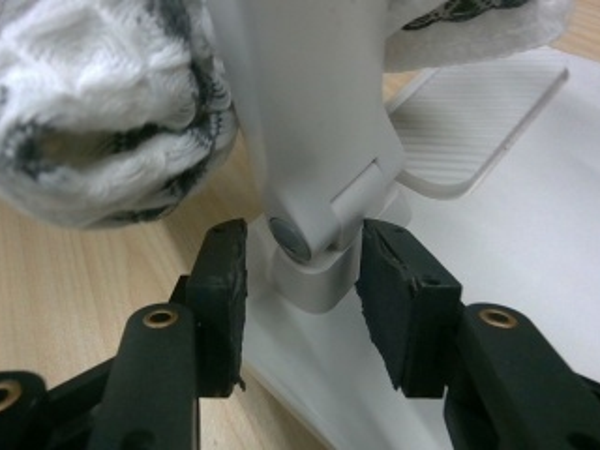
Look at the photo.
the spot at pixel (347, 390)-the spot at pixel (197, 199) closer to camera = spot at pixel (347, 390)
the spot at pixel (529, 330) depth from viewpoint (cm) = 6.3
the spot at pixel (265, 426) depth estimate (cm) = 11.0
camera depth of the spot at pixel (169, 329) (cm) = 6.1
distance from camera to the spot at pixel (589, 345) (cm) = 10.8
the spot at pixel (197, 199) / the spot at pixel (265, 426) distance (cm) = 8.9
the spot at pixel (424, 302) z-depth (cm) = 6.7
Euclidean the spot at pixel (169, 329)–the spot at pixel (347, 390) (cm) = 7.0
